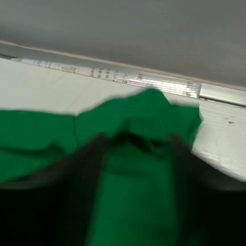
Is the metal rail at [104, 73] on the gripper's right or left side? Left
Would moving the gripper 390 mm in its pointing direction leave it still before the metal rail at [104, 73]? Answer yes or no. No
